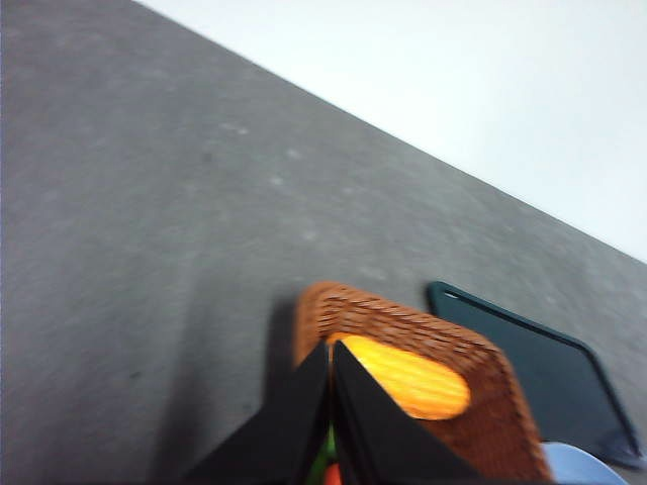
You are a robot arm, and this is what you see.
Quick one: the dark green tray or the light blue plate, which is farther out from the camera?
the dark green tray
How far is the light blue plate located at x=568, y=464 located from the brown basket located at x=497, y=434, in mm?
approximately 129 mm
